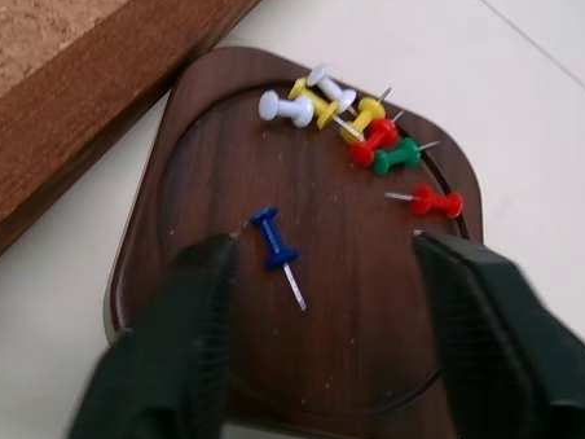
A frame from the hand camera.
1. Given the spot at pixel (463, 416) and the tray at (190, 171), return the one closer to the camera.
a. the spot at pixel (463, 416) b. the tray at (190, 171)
a. the spot at pixel (463, 416)
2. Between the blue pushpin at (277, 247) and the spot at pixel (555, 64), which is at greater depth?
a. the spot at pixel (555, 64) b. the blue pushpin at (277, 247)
a. the spot at pixel (555, 64)
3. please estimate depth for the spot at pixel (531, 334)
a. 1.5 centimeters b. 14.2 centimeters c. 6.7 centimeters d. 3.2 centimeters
c. 6.7 centimeters
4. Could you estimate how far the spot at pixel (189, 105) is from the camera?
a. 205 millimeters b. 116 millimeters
b. 116 millimeters
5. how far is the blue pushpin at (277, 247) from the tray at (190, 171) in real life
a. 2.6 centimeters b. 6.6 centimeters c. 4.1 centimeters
a. 2.6 centimeters
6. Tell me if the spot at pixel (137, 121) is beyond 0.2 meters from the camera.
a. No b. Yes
a. No
